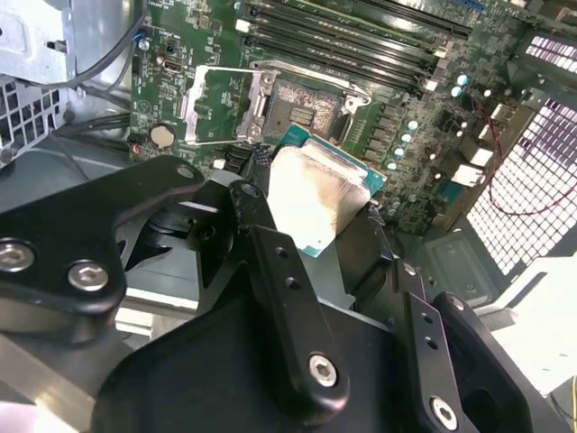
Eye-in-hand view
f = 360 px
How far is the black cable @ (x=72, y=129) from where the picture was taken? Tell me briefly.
13 in from the camera.
